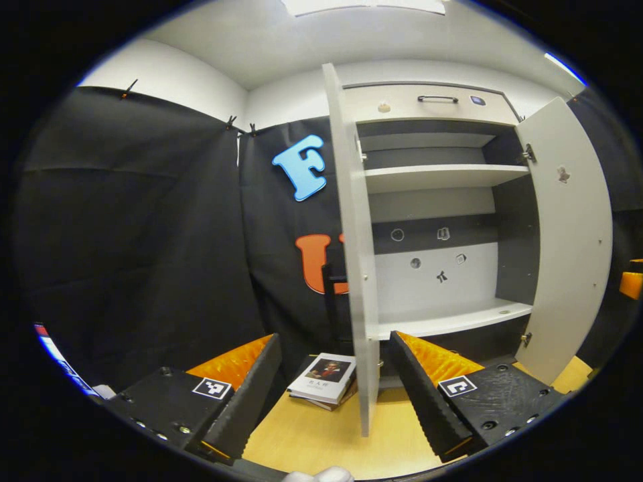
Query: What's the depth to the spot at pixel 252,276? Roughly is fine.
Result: 0.95 meters
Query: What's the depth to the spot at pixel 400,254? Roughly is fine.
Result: 0.70 meters
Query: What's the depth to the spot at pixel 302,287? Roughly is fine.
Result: 0.95 meters
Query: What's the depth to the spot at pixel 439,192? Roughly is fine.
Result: 0.64 meters
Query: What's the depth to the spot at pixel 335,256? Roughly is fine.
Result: 0.92 meters
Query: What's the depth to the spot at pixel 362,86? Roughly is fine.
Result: 0.42 meters
